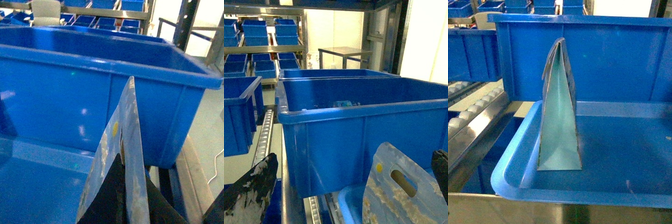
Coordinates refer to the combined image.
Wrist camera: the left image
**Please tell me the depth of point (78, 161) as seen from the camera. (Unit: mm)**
Its depth is about 307 mm.

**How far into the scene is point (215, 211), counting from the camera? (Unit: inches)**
Maybe 8.5 in.

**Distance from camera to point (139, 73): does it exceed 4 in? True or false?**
True

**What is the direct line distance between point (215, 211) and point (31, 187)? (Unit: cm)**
25.2 cm or so.

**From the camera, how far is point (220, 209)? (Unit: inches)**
That's 8.1 in.

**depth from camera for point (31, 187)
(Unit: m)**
0.280 m or so.

